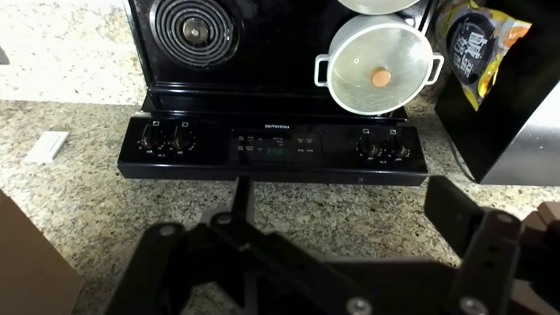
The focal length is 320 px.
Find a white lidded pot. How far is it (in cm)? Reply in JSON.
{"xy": [358, 87], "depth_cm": 81.7}
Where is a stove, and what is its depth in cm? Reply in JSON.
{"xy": [271, 149], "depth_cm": 81.8}
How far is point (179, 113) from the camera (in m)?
0.867
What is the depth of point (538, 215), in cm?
48.6
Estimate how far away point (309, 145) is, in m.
0.832
